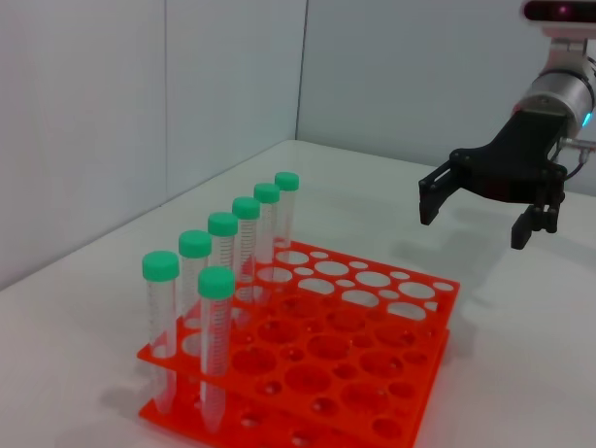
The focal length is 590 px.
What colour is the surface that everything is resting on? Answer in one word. White
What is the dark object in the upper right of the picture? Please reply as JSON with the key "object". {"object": "robot gripper"}
Camera-to-surface at (460, 307) range? 22.1 in
does the surface at (406, 397) sit further than 10 in away from the lens
True or false? true
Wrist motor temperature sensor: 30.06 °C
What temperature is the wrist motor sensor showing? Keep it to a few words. 30.06 °C
Quick one: the surface at (286, 396) or the surface at (507, 191), which is farther out from the camera? the surface at (507, 191)
How much more distant from the viewpoint is the surface at (334, 231) than the rack at (322, 355)? 11.7 in
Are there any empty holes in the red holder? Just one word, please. Yes
